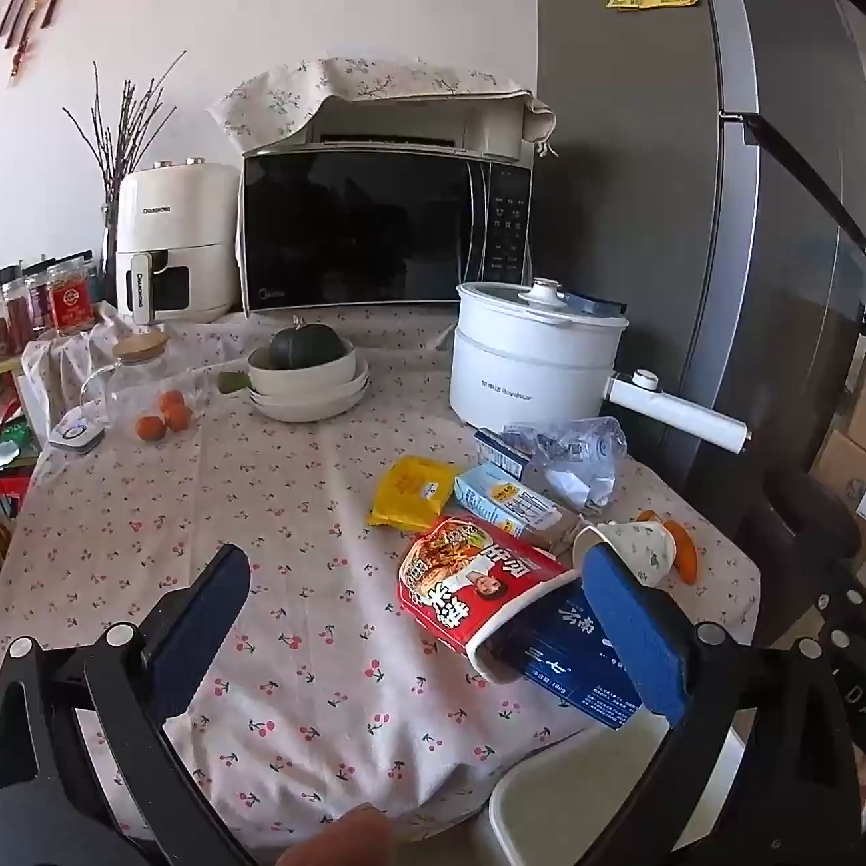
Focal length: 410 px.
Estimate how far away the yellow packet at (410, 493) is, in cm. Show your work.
Physical size ≈ 7.3 cm
Edges: (377, 484), (446, 504)
Apparent size = √((446 − 377)² + (504 − 484)²) = 72 px
Depth = focal length × physical size ÷ apparent size = 410 × 7.3 ÷ 72 = 41.6 cm
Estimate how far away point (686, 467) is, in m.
0.55
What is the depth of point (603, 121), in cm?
55.2
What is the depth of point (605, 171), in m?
0.59
